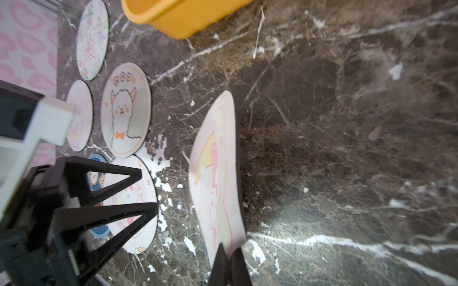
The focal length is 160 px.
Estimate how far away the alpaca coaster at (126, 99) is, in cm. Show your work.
True size ≈ 17.5 cm
Opposite edges: (125, 63), (125, 157)
Size in the image = 157 − 63 = 94 px
Distance = focal length × true size ÷ size in the image = 160 × 17.5 ÷ 94 = 29.8 cm
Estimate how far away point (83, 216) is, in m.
0.127
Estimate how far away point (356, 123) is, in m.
0.143
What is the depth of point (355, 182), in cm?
14.4
